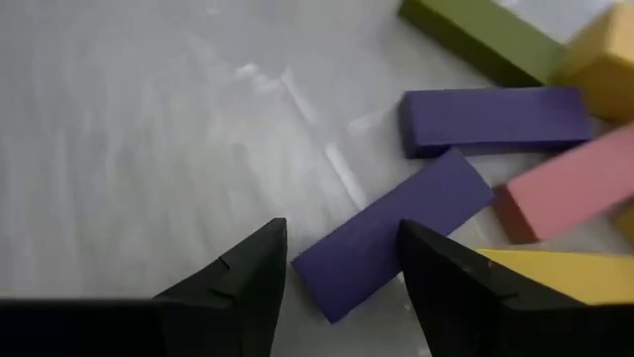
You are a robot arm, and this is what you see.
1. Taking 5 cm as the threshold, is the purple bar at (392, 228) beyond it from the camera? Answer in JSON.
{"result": true}
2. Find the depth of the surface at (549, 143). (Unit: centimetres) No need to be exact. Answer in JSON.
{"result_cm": 13}
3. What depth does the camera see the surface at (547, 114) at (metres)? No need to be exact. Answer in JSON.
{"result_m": 0.13}
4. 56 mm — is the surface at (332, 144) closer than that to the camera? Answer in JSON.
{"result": false}
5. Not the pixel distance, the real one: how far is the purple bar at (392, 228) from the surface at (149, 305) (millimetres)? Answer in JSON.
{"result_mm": 90}
